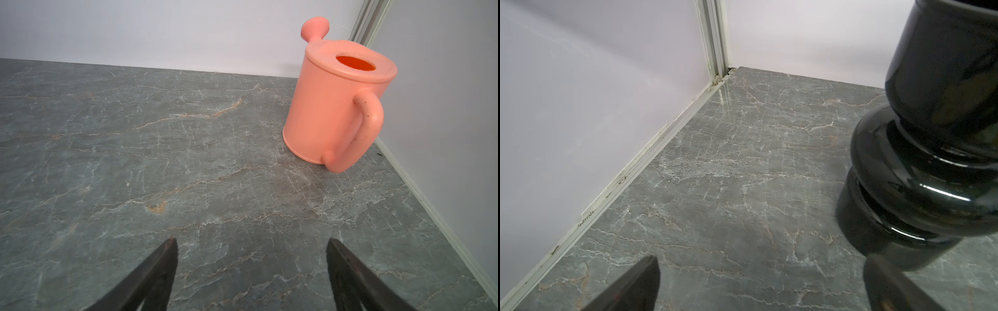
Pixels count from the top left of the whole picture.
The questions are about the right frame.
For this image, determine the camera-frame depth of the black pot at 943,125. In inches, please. About 3.9 in from the camera.
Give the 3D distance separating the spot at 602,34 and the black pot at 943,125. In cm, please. roughly 34.5 cm
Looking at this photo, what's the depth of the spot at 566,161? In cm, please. 26.0 cm or so.
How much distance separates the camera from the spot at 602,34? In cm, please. The camera is 26.5 cm from the spot at 602,34.
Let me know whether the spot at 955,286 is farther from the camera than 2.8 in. yep
